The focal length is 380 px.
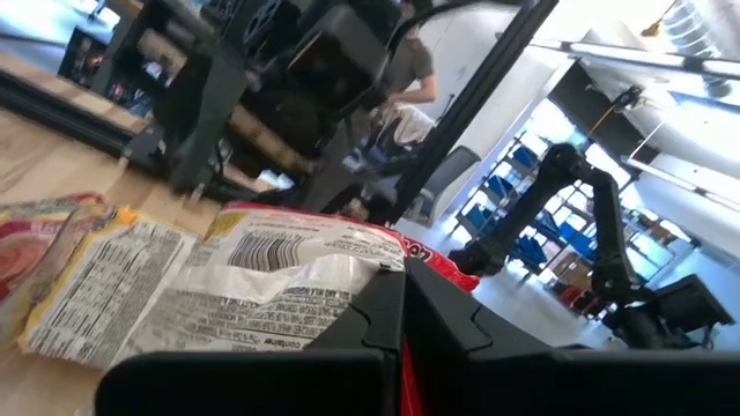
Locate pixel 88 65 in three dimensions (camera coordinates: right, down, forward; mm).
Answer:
(-1608, -831, 2098)

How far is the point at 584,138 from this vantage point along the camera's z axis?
15.493ft

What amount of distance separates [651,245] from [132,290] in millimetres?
5939

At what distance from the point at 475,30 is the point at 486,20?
0.145 m

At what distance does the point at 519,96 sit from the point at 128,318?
4.527 meters

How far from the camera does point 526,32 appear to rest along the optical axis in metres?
0.602

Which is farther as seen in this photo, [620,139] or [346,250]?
[620,139]

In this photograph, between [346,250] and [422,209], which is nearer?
[346,250]

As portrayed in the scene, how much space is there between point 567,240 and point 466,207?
135.2cm

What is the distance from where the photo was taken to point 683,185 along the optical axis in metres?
4.547

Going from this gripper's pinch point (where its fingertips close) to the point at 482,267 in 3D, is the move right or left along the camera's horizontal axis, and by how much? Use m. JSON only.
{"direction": "right", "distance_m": 0.216}

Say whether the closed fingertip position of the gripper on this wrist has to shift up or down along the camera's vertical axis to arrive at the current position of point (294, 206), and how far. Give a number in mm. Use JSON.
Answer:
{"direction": "up", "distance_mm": 22}

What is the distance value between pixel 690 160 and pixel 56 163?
229.75 inches

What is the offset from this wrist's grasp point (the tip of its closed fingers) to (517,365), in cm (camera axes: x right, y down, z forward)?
(0.6, -0.1, -6.7)

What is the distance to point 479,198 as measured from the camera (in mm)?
4789

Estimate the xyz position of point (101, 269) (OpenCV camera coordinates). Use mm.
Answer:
(-199, 43, 272)

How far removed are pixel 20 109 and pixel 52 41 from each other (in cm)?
305.8

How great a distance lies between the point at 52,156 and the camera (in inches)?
18.73

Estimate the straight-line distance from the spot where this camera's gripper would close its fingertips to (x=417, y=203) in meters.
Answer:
2.959

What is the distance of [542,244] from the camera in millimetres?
4899

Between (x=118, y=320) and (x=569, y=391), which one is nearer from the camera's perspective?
(x=569, y=391)

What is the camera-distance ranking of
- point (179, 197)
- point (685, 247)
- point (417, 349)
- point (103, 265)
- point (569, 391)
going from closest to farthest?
point (569, 391) < point (417, 349) < point (103, 265) < point (179, 197) < point (685, 247)

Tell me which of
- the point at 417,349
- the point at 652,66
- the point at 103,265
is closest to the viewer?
the point at 417,349

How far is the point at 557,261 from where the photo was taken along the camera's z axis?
15.698 feet

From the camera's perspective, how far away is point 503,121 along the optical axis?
4260mm

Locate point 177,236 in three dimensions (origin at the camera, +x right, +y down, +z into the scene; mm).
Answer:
(-159, 20, 303)

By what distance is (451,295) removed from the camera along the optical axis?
79 mm
